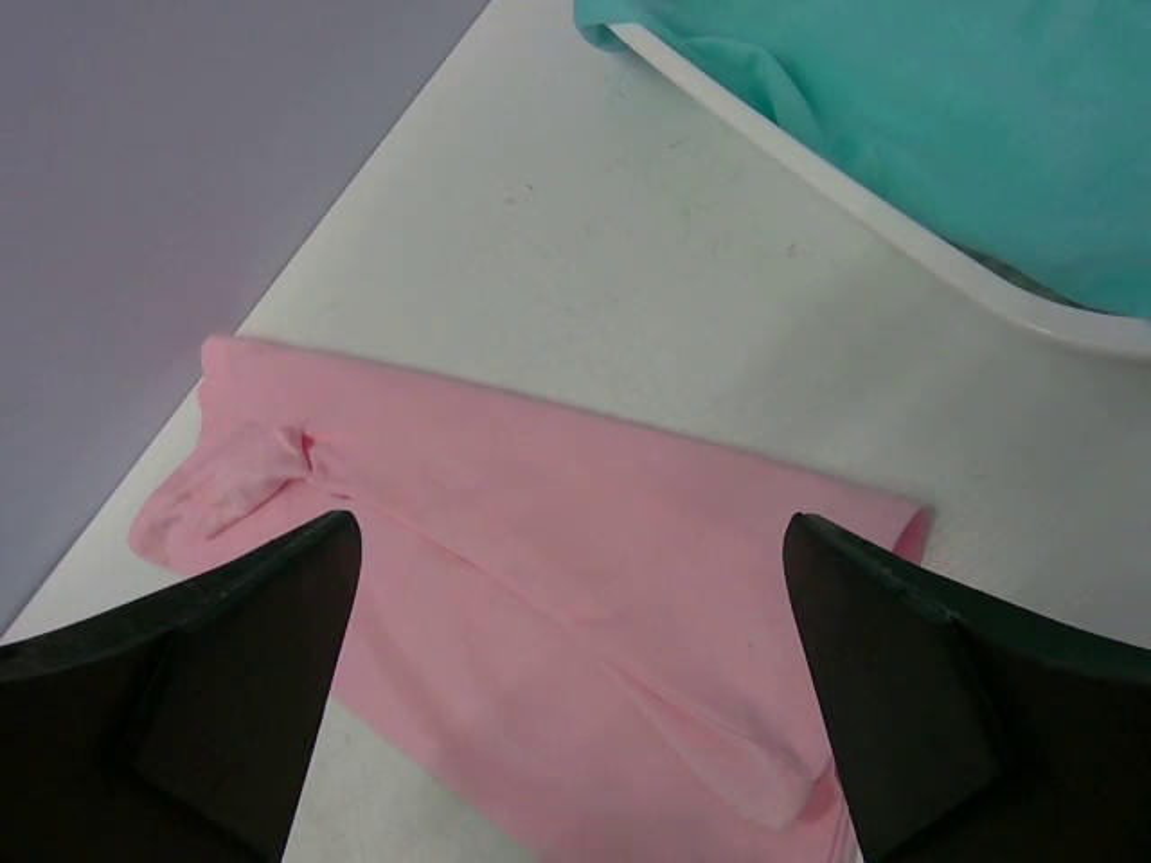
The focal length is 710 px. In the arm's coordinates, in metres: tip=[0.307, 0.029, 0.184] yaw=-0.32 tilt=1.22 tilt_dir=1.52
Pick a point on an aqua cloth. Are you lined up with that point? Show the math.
Aqua cloth: pixel (993, 115)
Going straight down, the gripper lands at: (831, 568)
Error right in the picture ~ 0.087 m
Error up in the picture ~ 0.152 m
Picture right, in the arm's axes = (cos(yaw), sin(yaw)) = (cos(-0.32), sin(-0.32)) = (0.949, -0.315)
Picture up, in the arm's axes = (-sin(yaw), cos(yaw)) = (0.315, 0.949)
Move = error right * picture right + error up * picture up = 0.087 * (0.949, -0.315) + 0.152 * (0.315, 0.949) = (0.130, 0.117) m
Goal = tip + move = (0.307, 0.029) + (0.130, 0.117) = (0.437, 0.146) m
Length of the move = sqrt(0.130**2 + 0.117**2) = 0.175 m
Lined up (within 0.02 m)? 0.175 >= 0.02, so no
